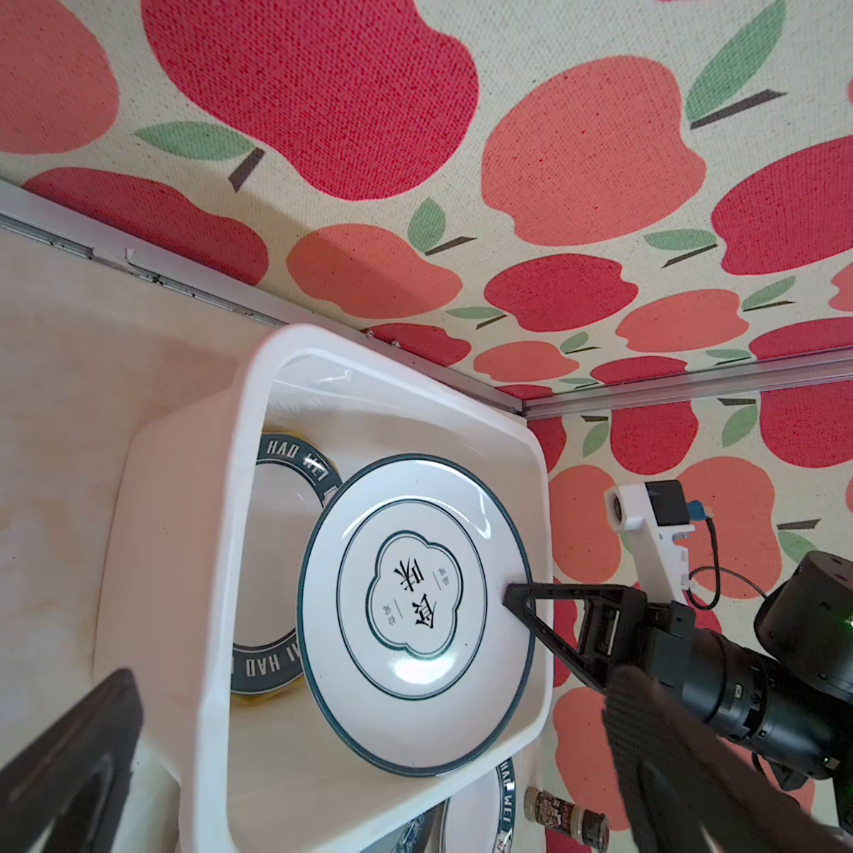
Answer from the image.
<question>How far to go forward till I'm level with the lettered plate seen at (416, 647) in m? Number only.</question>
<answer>0.142</answer>
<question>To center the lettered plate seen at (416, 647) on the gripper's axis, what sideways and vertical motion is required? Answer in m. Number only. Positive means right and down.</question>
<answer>(0.025, 0.164)</answer>
